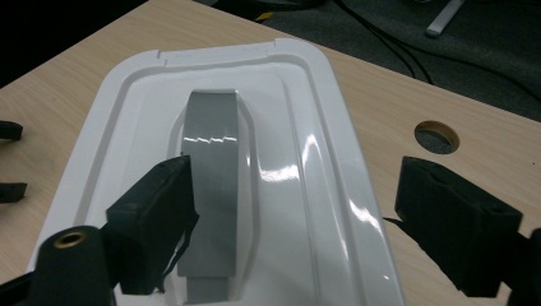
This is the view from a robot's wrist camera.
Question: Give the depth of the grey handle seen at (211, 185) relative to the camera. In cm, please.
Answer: Approx. 12.0 centimeters.

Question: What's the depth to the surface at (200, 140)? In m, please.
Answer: Approx. 0.127 meters.

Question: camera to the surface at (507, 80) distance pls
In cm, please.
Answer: Approx. 123.6 centimeters.

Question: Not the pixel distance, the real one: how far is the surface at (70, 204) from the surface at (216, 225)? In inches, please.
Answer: Approx. 3.7 inches.

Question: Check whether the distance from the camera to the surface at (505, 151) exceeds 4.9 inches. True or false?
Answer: True.

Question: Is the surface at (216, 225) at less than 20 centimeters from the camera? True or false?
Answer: True.

